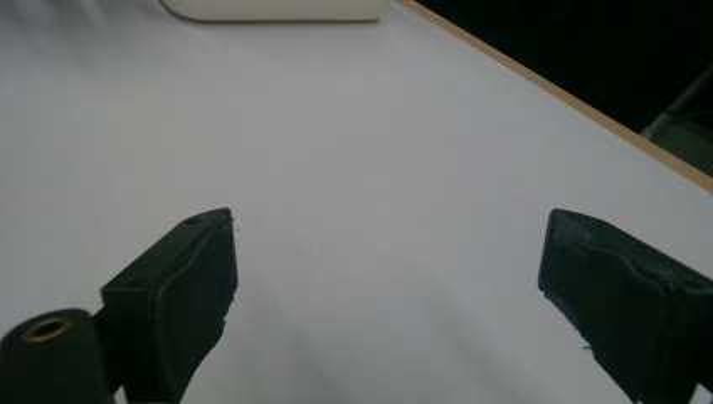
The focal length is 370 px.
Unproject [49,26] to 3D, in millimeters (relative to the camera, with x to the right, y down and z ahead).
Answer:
(-217, -124, 257)

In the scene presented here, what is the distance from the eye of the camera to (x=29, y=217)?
5.99 inches

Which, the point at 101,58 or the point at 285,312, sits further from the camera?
the point at 101,58

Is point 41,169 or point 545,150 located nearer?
point 41,169

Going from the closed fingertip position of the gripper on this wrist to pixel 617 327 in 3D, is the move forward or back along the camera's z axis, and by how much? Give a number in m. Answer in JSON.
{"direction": "back", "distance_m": 0.043}

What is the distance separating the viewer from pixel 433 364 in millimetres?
150

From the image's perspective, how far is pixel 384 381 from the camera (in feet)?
0.460

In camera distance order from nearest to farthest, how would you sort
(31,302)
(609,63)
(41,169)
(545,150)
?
(31,302)
(41,169)
(545,150)
(609,63)

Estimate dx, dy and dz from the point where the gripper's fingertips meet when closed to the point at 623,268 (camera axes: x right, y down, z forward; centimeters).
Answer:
(4.2, 0.6, -4.4)

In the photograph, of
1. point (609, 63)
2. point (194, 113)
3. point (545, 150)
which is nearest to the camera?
point (194, 113)

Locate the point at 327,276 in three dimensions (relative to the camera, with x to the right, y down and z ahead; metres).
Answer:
(-0.013, 0.034, 0.167)

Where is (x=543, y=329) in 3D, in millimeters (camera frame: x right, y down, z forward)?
(91, 61, 175)

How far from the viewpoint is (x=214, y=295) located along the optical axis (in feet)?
0.259

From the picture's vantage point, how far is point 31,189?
162 mm

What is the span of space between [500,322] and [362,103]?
0.185 metres

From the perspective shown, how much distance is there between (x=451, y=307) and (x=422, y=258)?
2.8 centimetres

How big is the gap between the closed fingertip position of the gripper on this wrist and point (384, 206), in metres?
0.097

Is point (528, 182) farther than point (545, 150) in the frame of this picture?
No

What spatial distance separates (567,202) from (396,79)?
17.4cm

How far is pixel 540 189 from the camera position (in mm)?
260

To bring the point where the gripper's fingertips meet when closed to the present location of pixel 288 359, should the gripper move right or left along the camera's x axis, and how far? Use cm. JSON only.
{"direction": "left", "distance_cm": 3.4}

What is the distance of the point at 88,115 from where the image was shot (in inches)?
8.03

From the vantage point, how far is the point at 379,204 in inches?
8.21

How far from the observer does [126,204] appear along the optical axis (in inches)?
6.62

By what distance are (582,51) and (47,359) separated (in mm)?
1757

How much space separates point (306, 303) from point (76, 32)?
0.866ft

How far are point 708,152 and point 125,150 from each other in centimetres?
176.7
